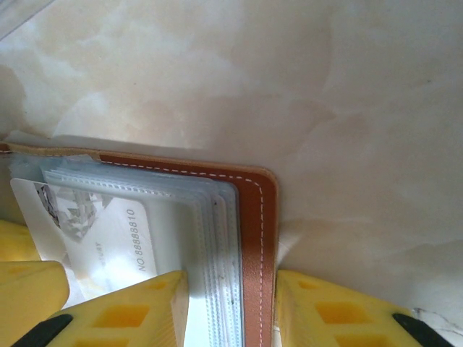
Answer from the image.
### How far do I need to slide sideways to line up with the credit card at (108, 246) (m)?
left by 0.04

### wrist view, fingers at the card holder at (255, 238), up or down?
up

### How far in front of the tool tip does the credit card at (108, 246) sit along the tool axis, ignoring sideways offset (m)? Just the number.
0.01

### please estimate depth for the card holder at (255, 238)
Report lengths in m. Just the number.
0.08

